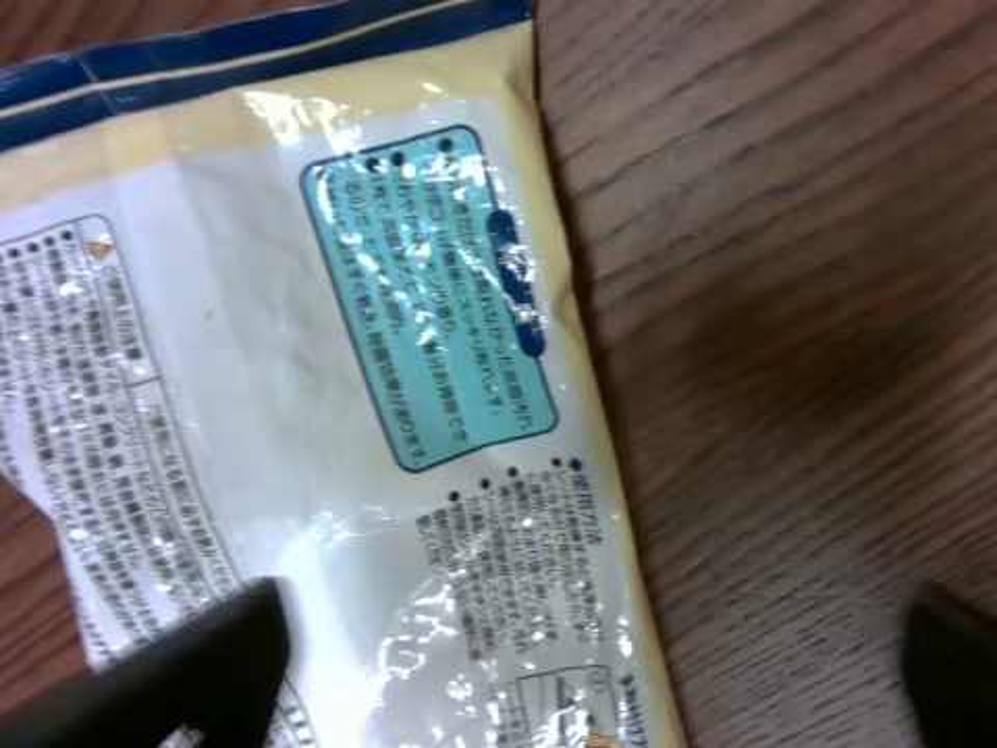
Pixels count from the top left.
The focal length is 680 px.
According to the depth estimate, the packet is 4.9 inches from the camera.
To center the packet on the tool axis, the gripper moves 2.0 inches left and 2.3 inches up.
